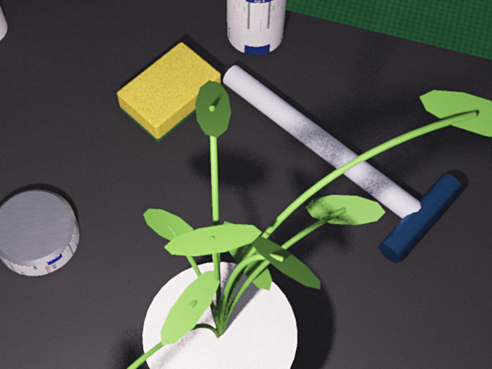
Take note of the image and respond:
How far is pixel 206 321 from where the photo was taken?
697 millimetres

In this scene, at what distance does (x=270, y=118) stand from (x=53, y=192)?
250mm

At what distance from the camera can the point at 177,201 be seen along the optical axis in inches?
34.63

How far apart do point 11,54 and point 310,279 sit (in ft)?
1.99

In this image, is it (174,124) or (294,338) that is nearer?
(294,338)

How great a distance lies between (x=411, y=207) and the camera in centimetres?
85.2

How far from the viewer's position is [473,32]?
2.11 meters

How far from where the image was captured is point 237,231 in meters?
0.51

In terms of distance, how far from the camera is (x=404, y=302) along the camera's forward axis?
0.83 metres

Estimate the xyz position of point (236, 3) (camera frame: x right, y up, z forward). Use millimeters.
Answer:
(-10, 197, 896)

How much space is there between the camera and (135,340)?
0.81m

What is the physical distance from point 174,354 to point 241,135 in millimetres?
310

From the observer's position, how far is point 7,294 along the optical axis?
828 mm

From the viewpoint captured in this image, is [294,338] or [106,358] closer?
[294,338]

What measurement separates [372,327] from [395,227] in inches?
4.14

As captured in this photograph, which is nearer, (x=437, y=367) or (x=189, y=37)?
(x=437, y=367)

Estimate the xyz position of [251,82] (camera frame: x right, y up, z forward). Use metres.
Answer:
(0.006, 0.114, 0.921)
